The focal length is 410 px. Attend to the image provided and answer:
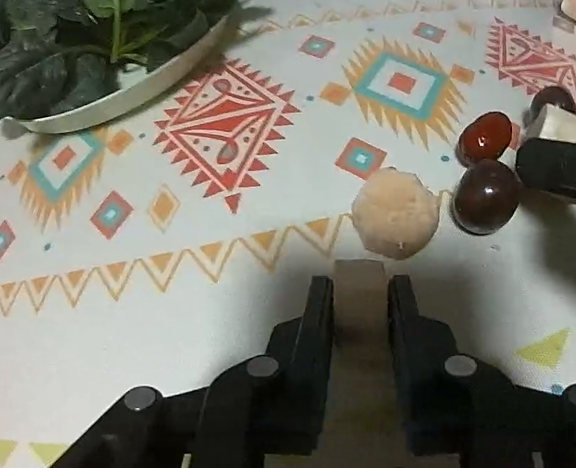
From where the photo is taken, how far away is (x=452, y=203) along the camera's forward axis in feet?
0.49

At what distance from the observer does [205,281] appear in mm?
146

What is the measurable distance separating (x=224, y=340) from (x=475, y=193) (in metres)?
0.10

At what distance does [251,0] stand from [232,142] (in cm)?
14.1

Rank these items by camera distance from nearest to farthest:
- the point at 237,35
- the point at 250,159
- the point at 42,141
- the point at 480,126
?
1. the point at 480,126
2. the point at 250,159
3. the point at 42,141
4. the point at 237,35

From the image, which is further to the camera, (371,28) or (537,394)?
(371,28)

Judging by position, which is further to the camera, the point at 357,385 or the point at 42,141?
the point at 42,141

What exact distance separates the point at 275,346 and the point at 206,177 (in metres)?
0.10

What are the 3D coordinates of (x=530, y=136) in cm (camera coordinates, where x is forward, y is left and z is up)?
(13.1, -9.2, 3.6)

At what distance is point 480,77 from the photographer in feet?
0.61

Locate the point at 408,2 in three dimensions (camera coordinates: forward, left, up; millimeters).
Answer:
(232, -77, 156)

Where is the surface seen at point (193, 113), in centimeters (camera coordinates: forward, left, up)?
(19.4, 4.9, 5.9)

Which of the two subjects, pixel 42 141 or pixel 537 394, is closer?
pixel 537 394

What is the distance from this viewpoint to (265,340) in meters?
0.13

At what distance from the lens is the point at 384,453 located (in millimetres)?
109

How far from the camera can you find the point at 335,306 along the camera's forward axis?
0.383 ft

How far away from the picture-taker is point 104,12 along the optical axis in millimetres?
174

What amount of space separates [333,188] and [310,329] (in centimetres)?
7.7

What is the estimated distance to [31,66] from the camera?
16.1cm

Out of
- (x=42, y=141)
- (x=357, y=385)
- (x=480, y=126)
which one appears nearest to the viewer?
(x=357, y=385)

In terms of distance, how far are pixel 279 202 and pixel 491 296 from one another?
8.8cm

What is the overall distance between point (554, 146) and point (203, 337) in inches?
5.32

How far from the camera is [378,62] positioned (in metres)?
0.20
